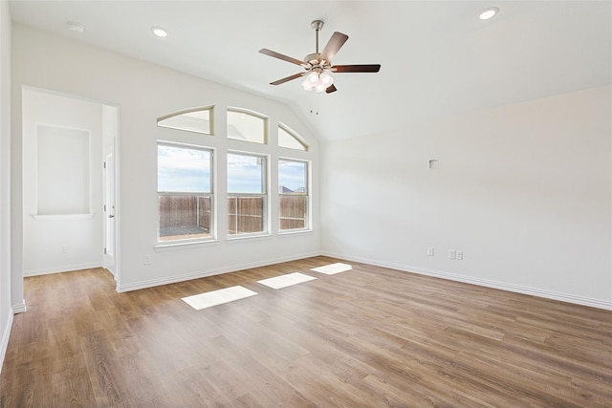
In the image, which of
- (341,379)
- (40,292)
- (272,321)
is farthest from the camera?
(40,292)

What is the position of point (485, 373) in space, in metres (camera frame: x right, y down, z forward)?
(1.32, 1.25, 2.09)

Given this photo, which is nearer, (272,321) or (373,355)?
(373,355)

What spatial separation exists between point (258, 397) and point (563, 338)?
2.79m

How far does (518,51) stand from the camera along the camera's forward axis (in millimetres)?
3279

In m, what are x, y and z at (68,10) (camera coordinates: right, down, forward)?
(-2.47, -2.01, 2.96)

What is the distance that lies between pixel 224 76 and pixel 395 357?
4.43 meters

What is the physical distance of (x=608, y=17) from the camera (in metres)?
2.71

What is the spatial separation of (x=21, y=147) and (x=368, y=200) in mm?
5095

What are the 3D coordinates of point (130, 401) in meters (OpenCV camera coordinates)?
(-1.10, 1.25, 1.79)

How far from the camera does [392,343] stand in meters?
2.53

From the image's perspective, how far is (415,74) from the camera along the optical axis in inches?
158

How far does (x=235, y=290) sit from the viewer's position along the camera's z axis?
3961mm

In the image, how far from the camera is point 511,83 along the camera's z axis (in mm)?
3693

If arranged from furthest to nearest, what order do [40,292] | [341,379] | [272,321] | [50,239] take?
[50,239], [40,292], [272,321], [341,379]

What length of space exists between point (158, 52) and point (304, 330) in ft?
12.8

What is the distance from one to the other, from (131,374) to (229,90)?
4.30 m

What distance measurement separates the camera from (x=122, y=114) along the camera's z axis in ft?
12.7

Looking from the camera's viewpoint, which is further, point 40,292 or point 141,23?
point 40,292

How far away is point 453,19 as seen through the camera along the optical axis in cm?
297

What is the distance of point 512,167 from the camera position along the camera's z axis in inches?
157

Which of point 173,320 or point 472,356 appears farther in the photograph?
point 173,320

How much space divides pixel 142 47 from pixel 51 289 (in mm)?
3580
